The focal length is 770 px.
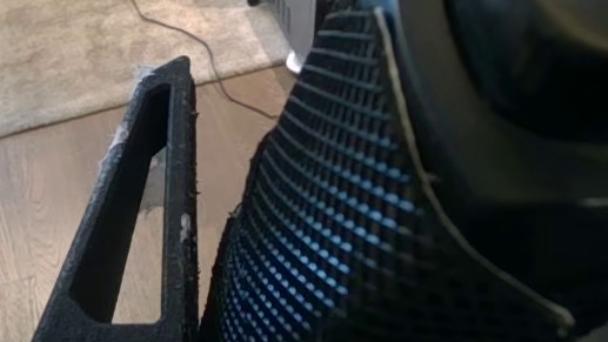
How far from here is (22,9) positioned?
1.993 m

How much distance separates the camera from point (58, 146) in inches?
66.72

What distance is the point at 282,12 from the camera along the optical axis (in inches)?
72.50

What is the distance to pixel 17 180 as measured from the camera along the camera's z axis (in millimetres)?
1634

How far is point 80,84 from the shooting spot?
1812 millimetres

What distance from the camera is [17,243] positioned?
152.9 cm

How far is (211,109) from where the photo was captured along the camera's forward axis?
1737 millimetres

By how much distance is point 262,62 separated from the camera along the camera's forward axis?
6.092 feet

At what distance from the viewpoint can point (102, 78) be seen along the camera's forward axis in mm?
1825
